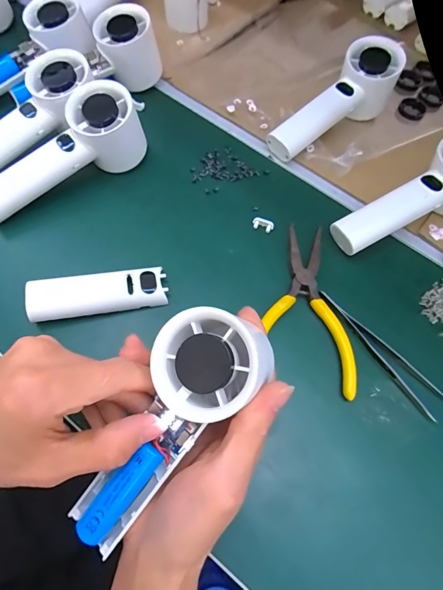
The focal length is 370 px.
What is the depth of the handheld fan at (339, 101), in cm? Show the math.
Edges: (397, 42), (286, 162)
Physical size ≈ 17.1 cm
Size in pixels = √((397 - 286)² + (162 - 42)²) = 163 px
Depth = focal length × physical size / size in pixels = 370 × 17.1 / 163 = 38.8 cm
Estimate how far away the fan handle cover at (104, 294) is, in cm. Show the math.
Edges: (25, 306), (167, 287)
Physical size ≈ 11.4 cm
Size in pixels = √((167 - 25)² + (306 - 287)²) = 143 px
Depth = focal length × physical size / size in pixels = 370 × 11.4 / 143 = 29.5 cm
